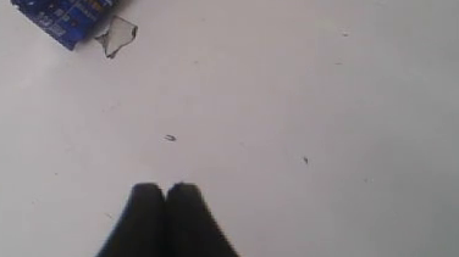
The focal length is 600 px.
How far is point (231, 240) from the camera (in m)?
0.223
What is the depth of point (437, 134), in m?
0.203
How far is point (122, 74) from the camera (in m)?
0.290
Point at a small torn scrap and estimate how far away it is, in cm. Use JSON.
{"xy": [122, 33], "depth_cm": 30.3}
